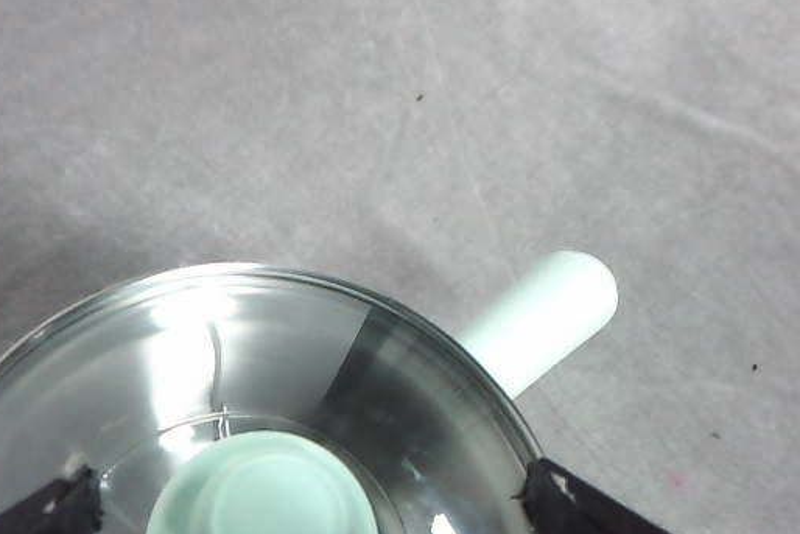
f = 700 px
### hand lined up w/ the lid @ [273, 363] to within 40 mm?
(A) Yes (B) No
(A)

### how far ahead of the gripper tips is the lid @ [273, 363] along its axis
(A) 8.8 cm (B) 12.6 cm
(A)

